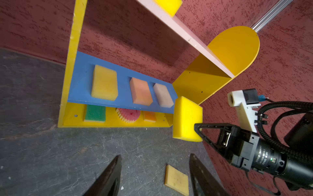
spatial distance the tan sponge at (177, 179) to the surface at (256, 122): 15 inches
camera range to the tan sponge at (177, 179): 18 inches
depth to the surface at (265, 31): 25 inches
line length the surface at (284, 27) to the surface at (87, 48): 40 inches
camera-to-surface at (173, 41) distance: 23 inches
depth separation the surface at (256, 122) to the surface at (284, 27): 14 inches
